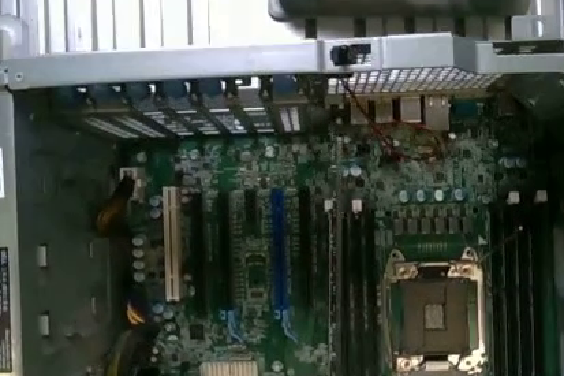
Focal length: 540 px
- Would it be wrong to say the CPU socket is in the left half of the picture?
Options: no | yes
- yes
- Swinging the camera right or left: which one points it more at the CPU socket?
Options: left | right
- right
